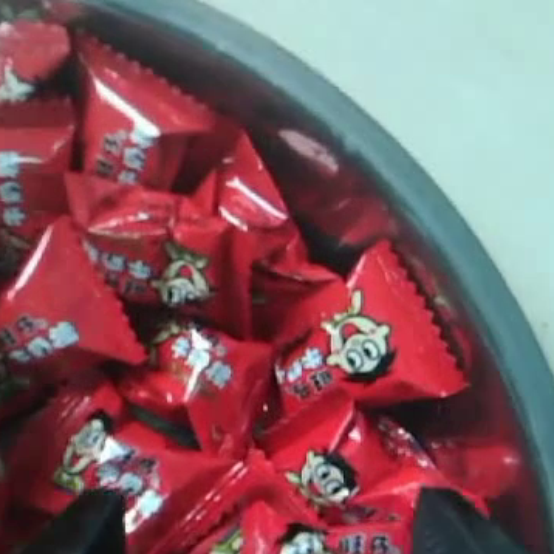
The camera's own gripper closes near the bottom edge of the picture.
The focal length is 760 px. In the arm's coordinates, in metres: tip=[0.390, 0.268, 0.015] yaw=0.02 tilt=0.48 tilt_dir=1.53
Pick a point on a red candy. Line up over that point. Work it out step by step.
Red candy: at (203, 379)
Going straight down, the gripper lands at: (268, 534)
Offset right in the picture ≈ -0.011 m
Offset up in the picture ≈ 0.027 m
Picture right, in the arm's axes = (cos(yaw), sin(yaw)) = (cos(0.02), sin(0.02)) = (1.000, 0.020)
Picture up, in the arm's axes = (-sin(yaw), cos(yaw)) = (-0.020, 1.000)
Move = offset right × picture right + offset up × picture up = -0.011 × (1.000, 0.020) + 0.027 × (-0.020, 1.000) = (-0.012, 0.027) m
New position = tip + move = (0.390, 0.268) + (-0.012, 0.027) = (0.378, 0.295) m
Distance to move = √((-0.012)² + 0.027²) = 0.030 m
Lined up already (within 0.02 m)? 0.030 ≥ 0.02, so no
